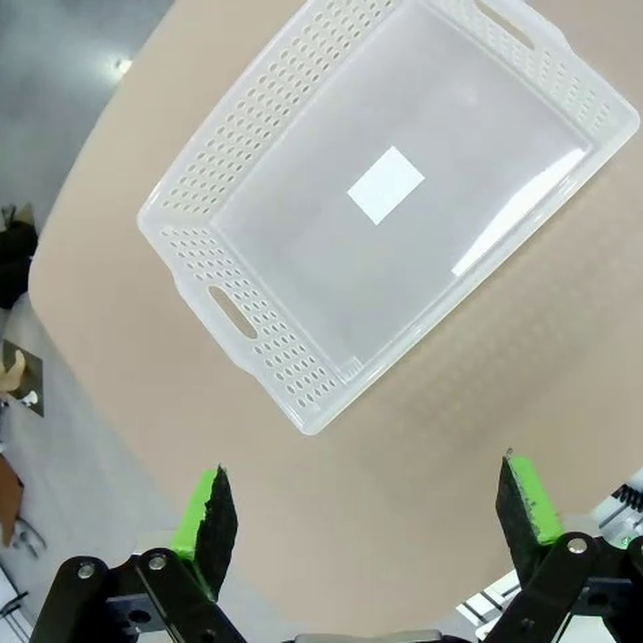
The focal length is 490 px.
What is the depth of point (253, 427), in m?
0.42
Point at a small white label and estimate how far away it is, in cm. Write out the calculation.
Position in the image: (386, 184)
Edges: (360, 209), (408, 161)
Span in pixels = sqrt((408 - 360)^2 + (209 - 161)^2) = 68 px
Physical span: about 5.1 cm
Distance from the camera = focal length * physical span / span in pixels = 490 * 5.1 / 68 = 36.8 cm
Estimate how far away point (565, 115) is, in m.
0.29
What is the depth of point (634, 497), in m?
0.43
